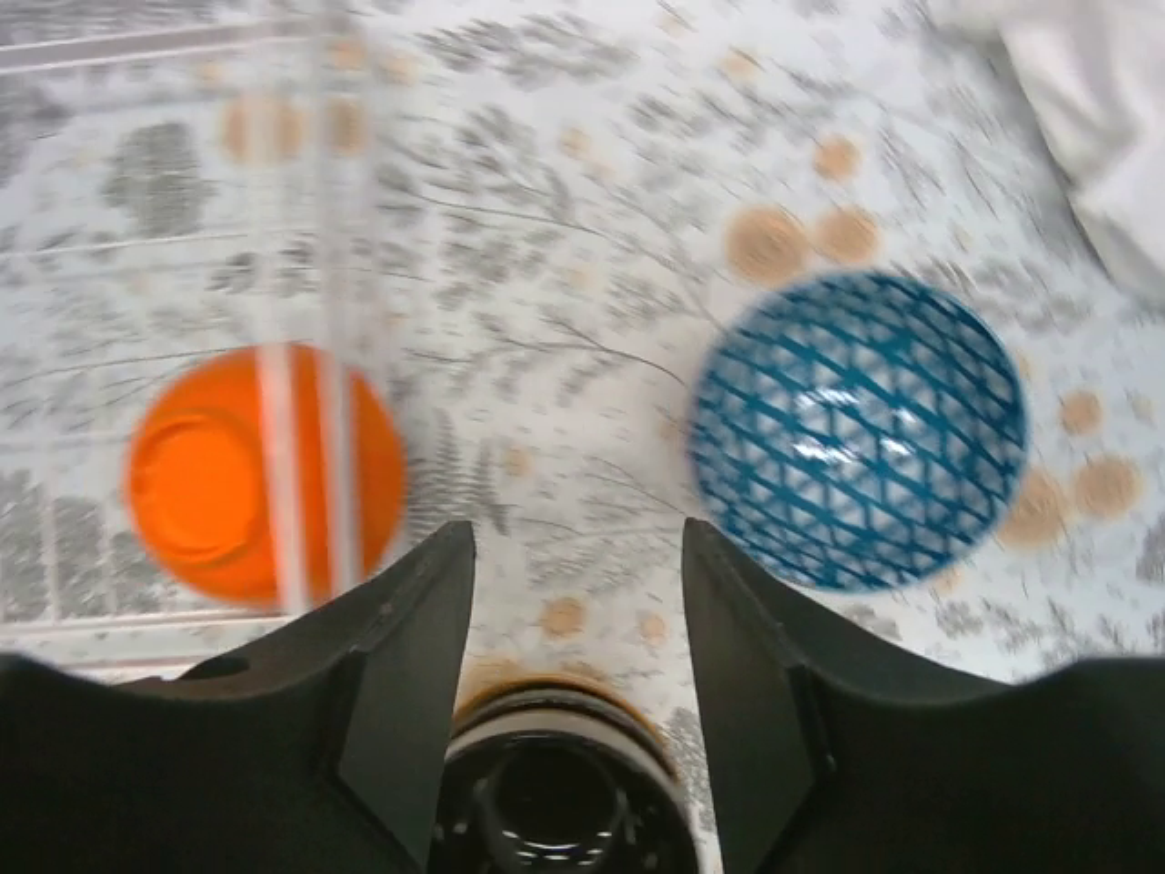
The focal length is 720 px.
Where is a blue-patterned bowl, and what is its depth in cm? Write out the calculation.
Location: (860, 437)
Endpoints: (744, 319), (971, 545)
Apparent size = √((971 − 744)² + (545 − 319)²) = 320 px
Real size ≈ 11.5 cm
Distance = focal length × real size / apparent size = 720 × 11.5 / 320 = 25.9 cm
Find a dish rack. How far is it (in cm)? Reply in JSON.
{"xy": [188, 164], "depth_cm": 36.3}
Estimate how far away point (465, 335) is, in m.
0.359
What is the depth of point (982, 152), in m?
0.347
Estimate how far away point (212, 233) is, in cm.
36.3
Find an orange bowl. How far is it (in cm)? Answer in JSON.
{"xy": [195, 477], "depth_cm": 26.0}
